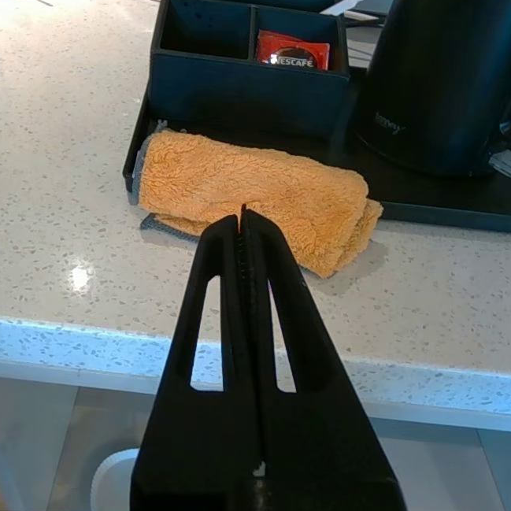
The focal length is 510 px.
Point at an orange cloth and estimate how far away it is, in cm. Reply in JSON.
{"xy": [205, 175], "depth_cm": 31.9}
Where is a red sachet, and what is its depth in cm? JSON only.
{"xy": [282, 49], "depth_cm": 44.8}
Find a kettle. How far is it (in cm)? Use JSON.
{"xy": [482, 16], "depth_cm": 33.9}
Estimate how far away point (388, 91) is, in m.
0.406
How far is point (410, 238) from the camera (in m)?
0.364
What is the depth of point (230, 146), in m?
0.327
